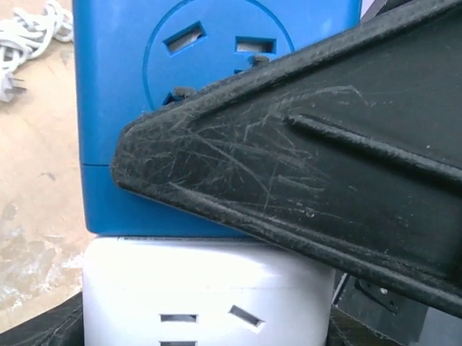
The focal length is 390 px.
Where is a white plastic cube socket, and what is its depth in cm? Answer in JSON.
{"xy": [206, 308], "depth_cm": 8.7}
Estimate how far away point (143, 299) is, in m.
0.09
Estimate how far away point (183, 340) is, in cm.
8.8
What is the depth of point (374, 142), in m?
0.07
